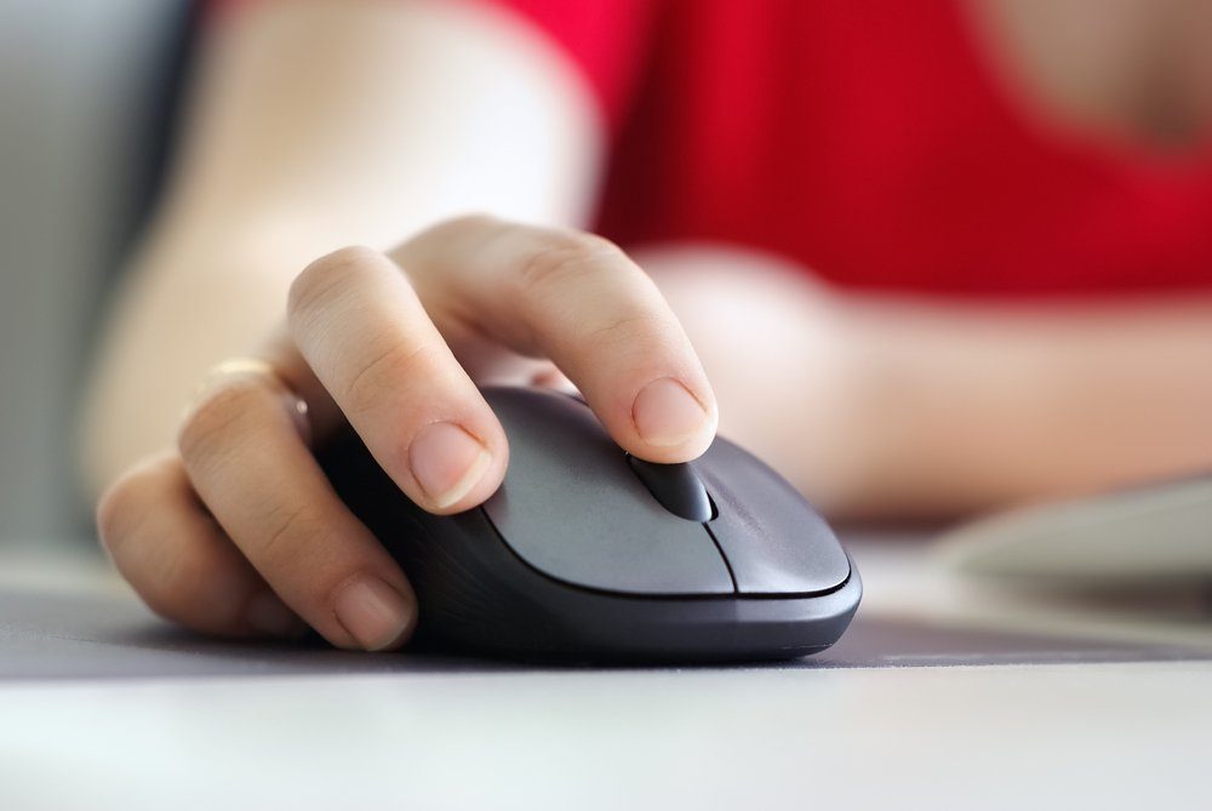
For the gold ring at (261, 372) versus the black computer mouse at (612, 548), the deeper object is the gold ring.
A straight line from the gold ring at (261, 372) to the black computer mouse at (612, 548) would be 3.2 inches long.
